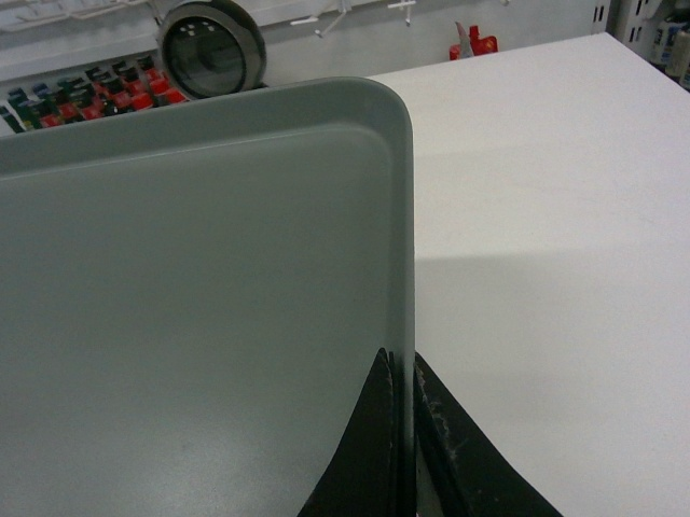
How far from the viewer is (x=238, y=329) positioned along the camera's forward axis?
0.121 m

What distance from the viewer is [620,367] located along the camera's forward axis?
199mm

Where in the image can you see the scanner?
(210, 45)

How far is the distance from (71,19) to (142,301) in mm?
1156

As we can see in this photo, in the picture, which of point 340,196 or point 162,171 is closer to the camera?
point 340,196

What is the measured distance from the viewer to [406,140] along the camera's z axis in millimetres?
136

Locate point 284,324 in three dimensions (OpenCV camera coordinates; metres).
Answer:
(-0.019, 0.016, 0.119)

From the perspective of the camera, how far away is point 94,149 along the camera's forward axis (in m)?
0.190

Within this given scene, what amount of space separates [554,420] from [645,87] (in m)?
0.353

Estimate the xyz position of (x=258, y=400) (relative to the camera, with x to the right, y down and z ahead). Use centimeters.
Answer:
(-2.4, 3.4, 10.8)

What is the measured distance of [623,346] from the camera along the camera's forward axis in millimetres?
206

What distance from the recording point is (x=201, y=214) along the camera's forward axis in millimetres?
152

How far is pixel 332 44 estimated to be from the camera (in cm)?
94.8

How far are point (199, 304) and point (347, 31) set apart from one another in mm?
952

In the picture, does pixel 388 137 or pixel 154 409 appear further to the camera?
pixel 388 137

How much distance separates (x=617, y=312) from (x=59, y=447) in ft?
0.789

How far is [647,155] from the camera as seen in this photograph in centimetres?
31.4

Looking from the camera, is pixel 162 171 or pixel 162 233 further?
pixel 162 171
